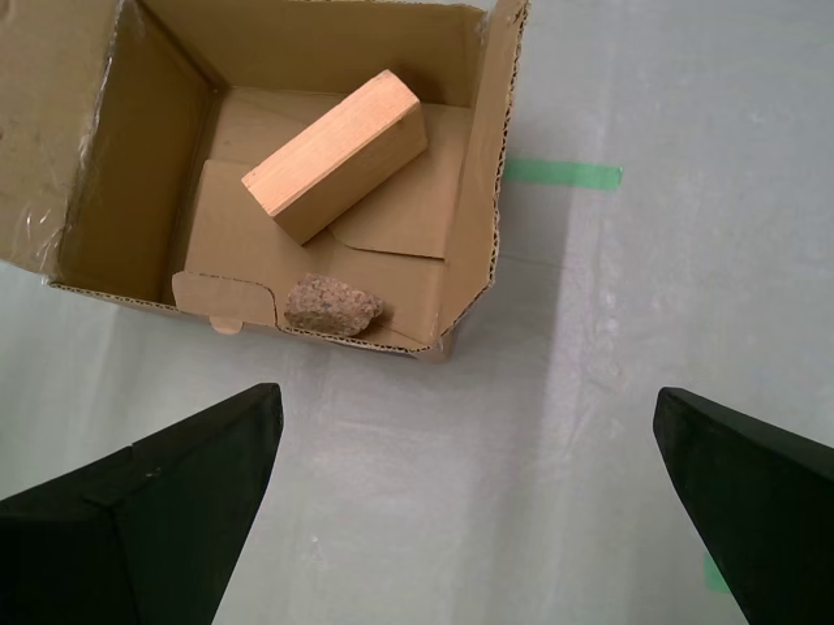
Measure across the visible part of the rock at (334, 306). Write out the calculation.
Physical size ~ 6.5 cm
Opposite edges: (288, 297), (377, 315)
Apparent size = sqrt((377 - 288)**2 + (315 - 297)**2) = 91 px
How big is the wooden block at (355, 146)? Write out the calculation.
Physical size ~ 12.3 cm
Opposite edges: (269, 214), (416, 99)
Apparent size = sqrt((416 - 269)**2 + (214 - 99)**2) = 187 px
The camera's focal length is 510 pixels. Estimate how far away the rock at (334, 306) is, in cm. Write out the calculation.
Distance = focal length * physical size / apparent size = 510 * 6.5 / 91 = 36.4 cm
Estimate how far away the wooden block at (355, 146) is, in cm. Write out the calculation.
Distance = focal length * physical size / apparent size = 510 * 12.3 / 187 = 33.5 cm
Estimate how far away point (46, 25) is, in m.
0.301
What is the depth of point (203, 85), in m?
0.413
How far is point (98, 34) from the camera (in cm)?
31.6
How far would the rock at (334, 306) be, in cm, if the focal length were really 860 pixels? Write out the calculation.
Distance = focal length * physical size / apparent size = 860 * 6.5 / 91 = 61.4 cm
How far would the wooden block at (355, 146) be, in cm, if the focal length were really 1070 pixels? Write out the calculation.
Distance = focal length * physical size / apparent size = 1070 * 12.3 / 187 = 70.4 cm
